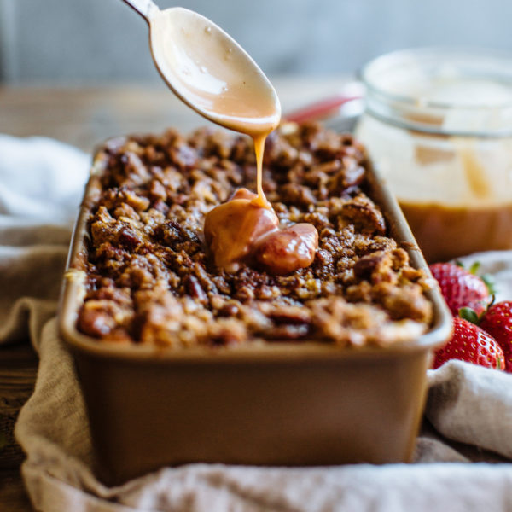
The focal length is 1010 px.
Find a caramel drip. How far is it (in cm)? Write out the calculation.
Pixel: (259, 171)
Endpoints: (259, 133), (262, 207)
Span in pixels = sqrt((262 - 259)**2 + (207 - 133)**2) = 74 px
Actual span ~ 2.8 cm
Distance from the camera = focal length * actual span / span in pixels = 1010 * 2.8 / 74 = 38.2 cm
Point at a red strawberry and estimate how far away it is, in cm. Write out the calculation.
Pixel: (470, 346)
Endpoints: (438, 349), (503, 352)
Span in pixels = sqrt((503 - 438)**2 + (352 - 349)**2) = 65 px
Actual span ~ 2.4 cm
Distance from the camera = focal length * actual span / span in pixels = 1010 * 2.4 / 65 = 37.3 cm
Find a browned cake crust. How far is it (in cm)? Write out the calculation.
Pixel: (247, 300)
Endpoints: (88, 229), (423, 275)
Span in pixels = sqrt((423 - 88)**2 + (275 - 229)**2) = 338 px
Actual span ~ 12.0 cm
Distance from the camera = focal length * actual span / span in pixels = 1010 * 12.0 / 338 = 35.9 cm
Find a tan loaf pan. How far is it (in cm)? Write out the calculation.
Pixel: (250, 388)
Endpoints: (83, 388), (424, 388)
Span in pixels = 424 - 83 = 341 px
Actual span ~ 10.6 cm
Distance from the camera = focal length * actual span / span in pixels = 1010 * 10.6 / 341 = 31.4 cm
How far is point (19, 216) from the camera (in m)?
0.496
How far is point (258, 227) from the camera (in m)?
0.355
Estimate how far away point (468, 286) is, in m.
0.405
